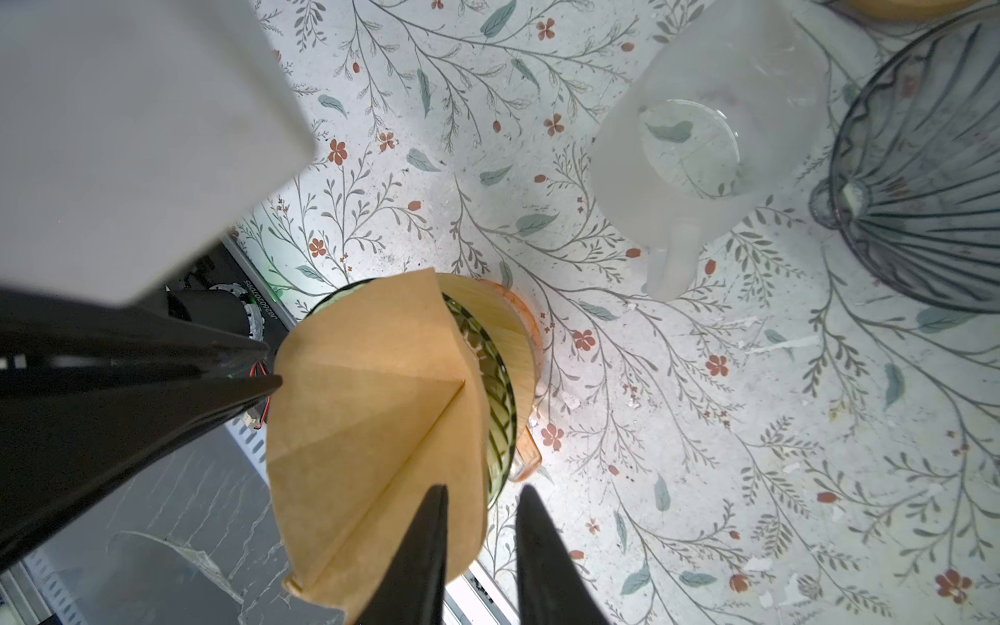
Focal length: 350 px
> If the rule is 'grab the brown paper coffee filter @ 367,405 unless it is closer to the camera than the frosted white pitcher @ 698,151', should the brown paper coffee filter @ 367,405 be grabbed?
A: no B: yes
A
> To stretch a string straight from the camera to one object, which needs the longer string, the frosted white pitcher @ 698,151 or the brown paper coffee filter @ 367,405?
A: the frosted white pitcher B: the brown paper coffee filter
A
> Which direction, left or right, in the image should the brown paper coffee filter @ 367,405 be carried to place it onto the frosted white pitcher @ 698,151?
A: left B: right
B
> After rotating this photo by 180 degrees, is the frosted white pitcher @ 698,151 to the right or left of the brown paper coffee filter @ 367,405?
A: right B: left
B
